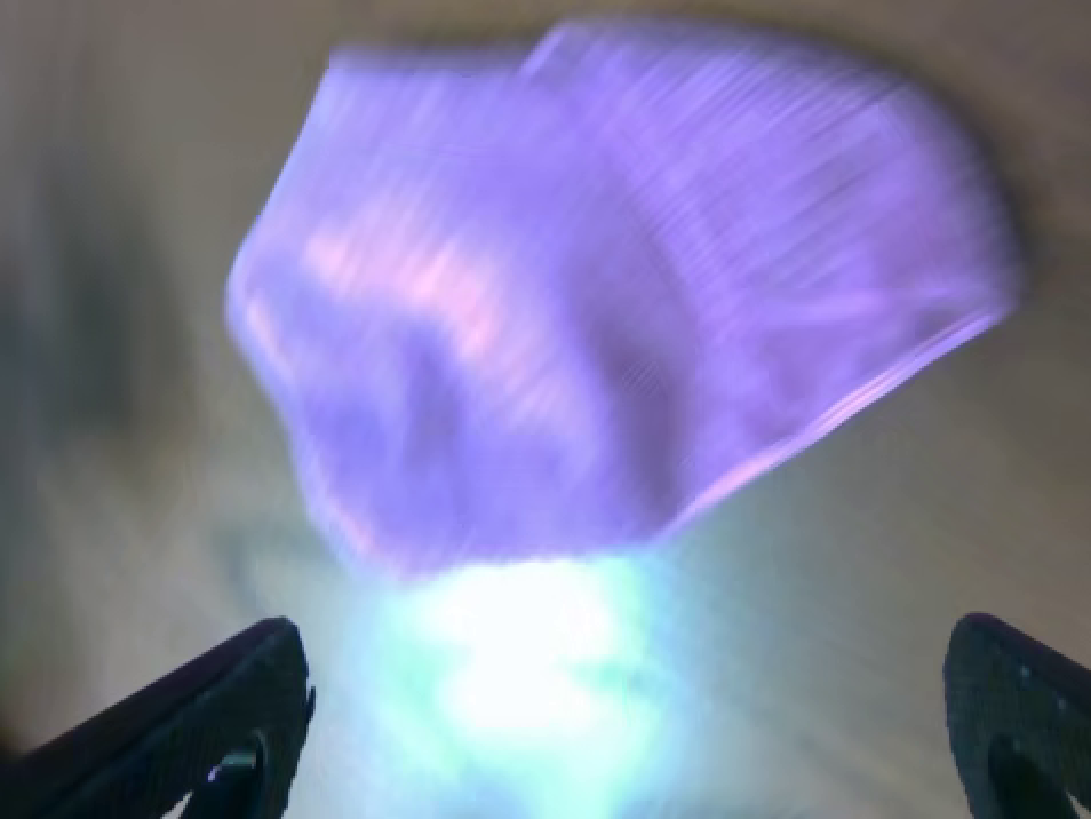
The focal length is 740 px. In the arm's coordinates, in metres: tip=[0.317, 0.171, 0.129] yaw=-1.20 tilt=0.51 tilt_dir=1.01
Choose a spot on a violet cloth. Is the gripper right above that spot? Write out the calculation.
Violet cloth: at (625, 243)
Going straight down, the gripper lands at: (760, 506)
Gap right in the image ≈ -0.044 m
Gap up in the image ≈ 0.081 m
Image right, in the arm's axes = (cos(yaw), sin(yaw)) = (cos(-1.20), sin(-1.20)) = (0.362, -0.932)
Image up, in the arm's axes = (-sin(yaw), cos(yaw)) = (0.932, 0.362)
Move = gap right * image right + gap up * image up = -0.044 * (0.362, -0.932) + 0.081 * (0.932, 0.362) = (0.060, 0.070) m
Goal = tip + move = (0.317, 0.171) + (0.060, 0.070) = (0.377, 0.241) m
Length of the move = sqrt(0.060^2 + 0.070^2) = 0.092 m
Lined up (within 0.02 m)? 0.092 >= 0.02, so no
